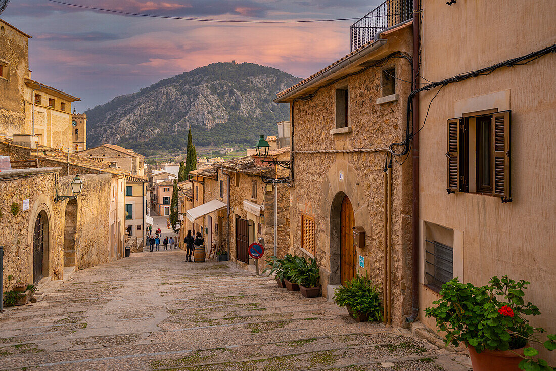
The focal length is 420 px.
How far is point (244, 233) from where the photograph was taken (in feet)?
57.6

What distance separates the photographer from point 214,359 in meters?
5.27

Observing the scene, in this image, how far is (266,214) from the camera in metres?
14.4

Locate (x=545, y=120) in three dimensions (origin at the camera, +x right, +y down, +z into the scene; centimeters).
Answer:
(254, -62, 402)

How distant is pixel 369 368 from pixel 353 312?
2.30 m

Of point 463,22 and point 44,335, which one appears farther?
point 44,335

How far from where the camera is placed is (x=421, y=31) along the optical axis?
6.15m

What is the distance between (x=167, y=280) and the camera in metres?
12.8

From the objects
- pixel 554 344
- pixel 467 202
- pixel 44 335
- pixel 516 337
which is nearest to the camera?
pixel 554 344

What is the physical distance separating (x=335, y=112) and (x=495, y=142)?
4.51 m

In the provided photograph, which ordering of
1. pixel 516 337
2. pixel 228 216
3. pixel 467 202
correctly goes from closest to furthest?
pixel 516 337 → pixel 467 202 → pixel 228 216

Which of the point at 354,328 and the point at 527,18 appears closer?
the point at 527,18

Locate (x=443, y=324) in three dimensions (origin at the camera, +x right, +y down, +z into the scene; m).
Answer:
(1.74, 1.46, 4.45)

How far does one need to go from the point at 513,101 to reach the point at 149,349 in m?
5.35

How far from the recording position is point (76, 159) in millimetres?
21828

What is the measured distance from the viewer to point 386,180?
666 centimetres

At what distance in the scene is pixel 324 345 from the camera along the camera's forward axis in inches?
222

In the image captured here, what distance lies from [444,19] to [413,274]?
3.61 meters

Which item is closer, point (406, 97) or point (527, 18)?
point (527, 18)

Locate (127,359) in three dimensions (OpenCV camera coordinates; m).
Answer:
(-1.88, 2.18, 5.30)

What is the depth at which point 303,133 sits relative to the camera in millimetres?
10969

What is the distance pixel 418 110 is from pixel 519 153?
210 centimetres

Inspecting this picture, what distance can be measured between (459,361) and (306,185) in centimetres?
637
